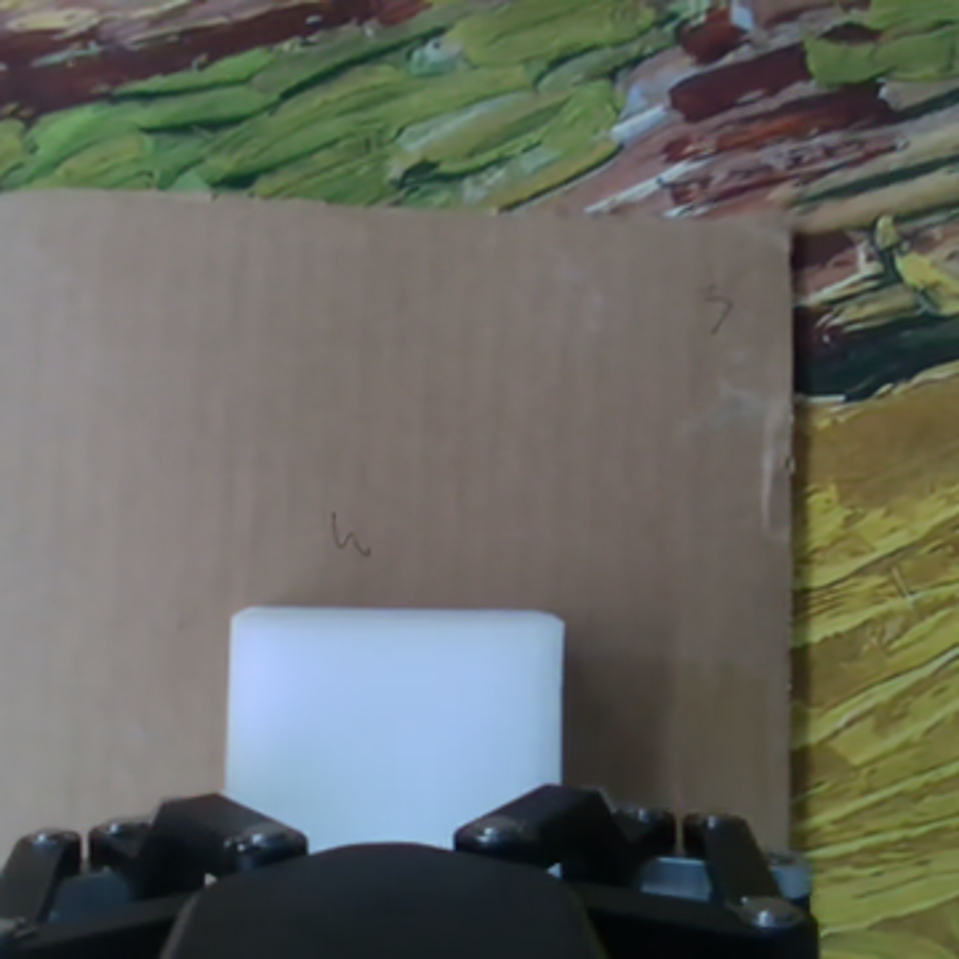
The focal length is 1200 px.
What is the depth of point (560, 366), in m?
0.286
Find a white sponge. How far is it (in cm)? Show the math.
Location: (390, 701)
Opposite edges: (230, 727), (560, 731)
Span in the image = √((560 − 230)² + (731 − 727)²) = 330 px
Actual span ≈ 6.9 cm
Depth = focal length × actual span / span in the image = 1200 × 6.9 / 330 = 25.1 cm
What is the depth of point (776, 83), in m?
0.295
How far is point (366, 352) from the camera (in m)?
0.287
